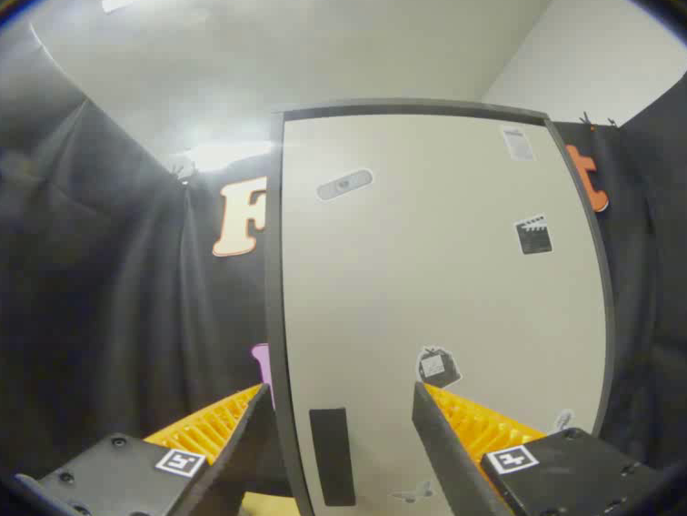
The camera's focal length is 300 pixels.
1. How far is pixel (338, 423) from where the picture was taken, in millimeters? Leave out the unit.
198
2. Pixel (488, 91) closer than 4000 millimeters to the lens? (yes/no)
yes
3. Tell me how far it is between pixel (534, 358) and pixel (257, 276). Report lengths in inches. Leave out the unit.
26.2
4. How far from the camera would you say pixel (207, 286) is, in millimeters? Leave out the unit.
783
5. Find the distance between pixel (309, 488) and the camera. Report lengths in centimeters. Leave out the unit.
17.8
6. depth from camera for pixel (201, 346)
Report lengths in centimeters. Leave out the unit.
74.3
